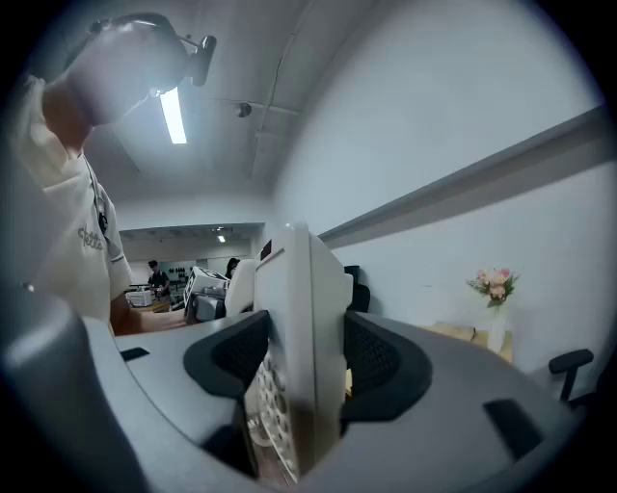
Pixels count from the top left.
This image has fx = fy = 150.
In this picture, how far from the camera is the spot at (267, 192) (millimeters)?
3369 millimeters

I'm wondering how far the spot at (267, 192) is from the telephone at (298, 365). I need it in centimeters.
369.0 centimeters

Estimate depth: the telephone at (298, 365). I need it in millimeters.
65 millimeters

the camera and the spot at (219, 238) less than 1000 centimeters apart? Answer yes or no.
yes

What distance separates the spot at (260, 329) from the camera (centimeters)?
8.6 centimeters

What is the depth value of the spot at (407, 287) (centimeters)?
81.8 centimeters

